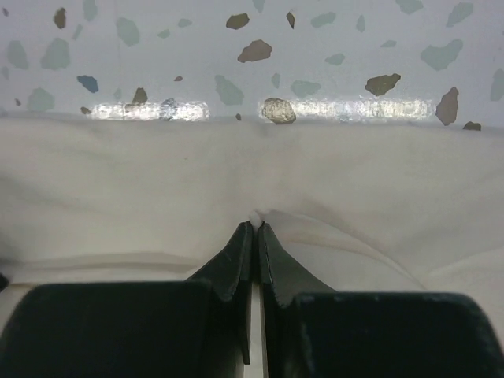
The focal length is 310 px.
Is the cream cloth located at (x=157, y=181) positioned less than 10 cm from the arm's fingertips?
Yep.
